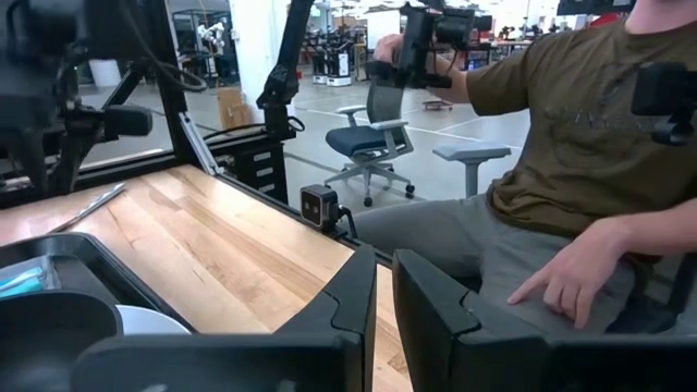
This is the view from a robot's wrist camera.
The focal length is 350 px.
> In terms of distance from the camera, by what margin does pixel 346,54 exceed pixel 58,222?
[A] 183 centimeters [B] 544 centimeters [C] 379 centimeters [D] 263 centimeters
[C]
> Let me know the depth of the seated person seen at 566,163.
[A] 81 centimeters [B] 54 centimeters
[B]
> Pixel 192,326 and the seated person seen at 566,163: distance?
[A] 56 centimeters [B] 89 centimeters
[A]
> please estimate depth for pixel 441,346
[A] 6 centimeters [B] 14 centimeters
[A]
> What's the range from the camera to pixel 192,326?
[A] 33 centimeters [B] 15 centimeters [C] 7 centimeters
[A]
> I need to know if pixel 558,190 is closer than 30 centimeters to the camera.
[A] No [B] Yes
[A]
